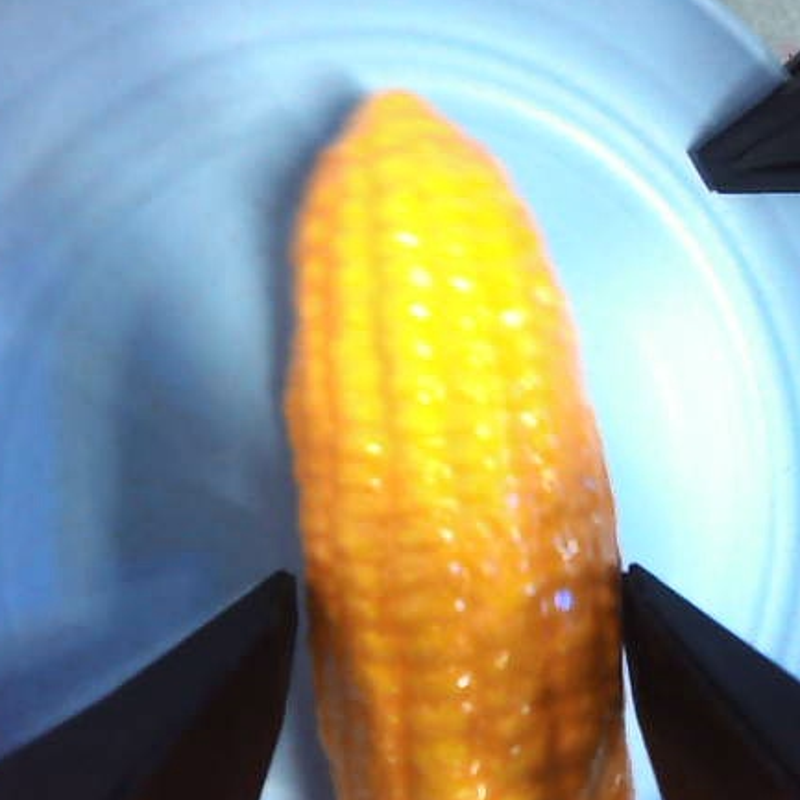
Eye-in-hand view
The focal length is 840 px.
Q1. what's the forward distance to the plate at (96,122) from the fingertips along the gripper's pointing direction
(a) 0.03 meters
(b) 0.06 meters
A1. (a)

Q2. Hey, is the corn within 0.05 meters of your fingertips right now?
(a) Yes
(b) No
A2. (a)

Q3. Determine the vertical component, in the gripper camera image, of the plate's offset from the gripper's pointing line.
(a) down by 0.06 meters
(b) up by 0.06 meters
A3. (b)

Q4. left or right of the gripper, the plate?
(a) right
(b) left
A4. (b)

